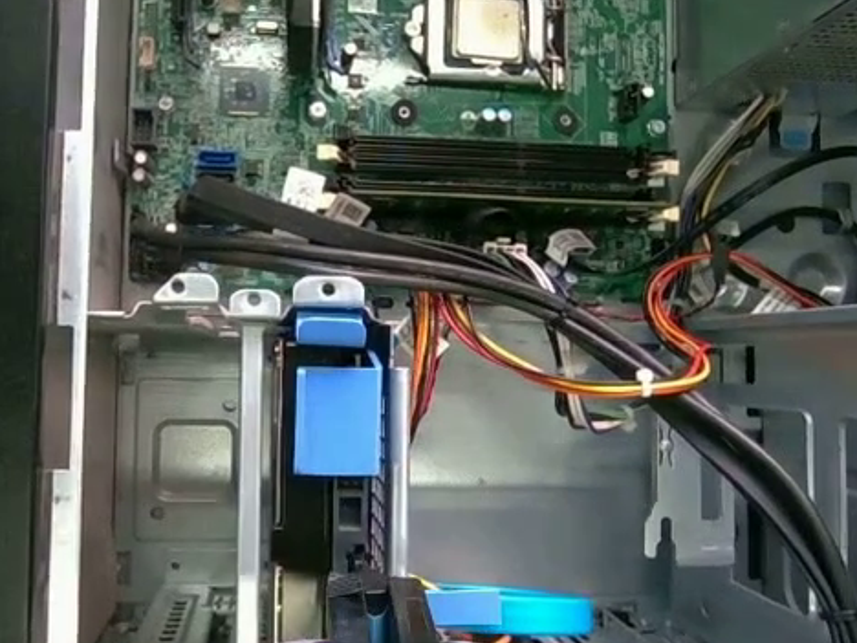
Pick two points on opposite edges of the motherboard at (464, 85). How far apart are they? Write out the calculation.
Physical size ≈ 24.5 cm
Opposite edges: (132, 85), (667, 85)
Apparent size = 667 - 132 = 535 px
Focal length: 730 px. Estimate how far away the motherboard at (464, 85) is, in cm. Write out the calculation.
Depth = focal length * physical size / apparent size = 730 * 24.5 / 535 = 33.4 cm
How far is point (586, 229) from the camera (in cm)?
32.8
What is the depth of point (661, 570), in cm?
33.8
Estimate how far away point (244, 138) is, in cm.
31.7
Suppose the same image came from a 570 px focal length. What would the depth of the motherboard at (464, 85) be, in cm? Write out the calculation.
Depth = focal length * physical size / apparent size = 570 * 24.5 / 535 = 26.1 cm
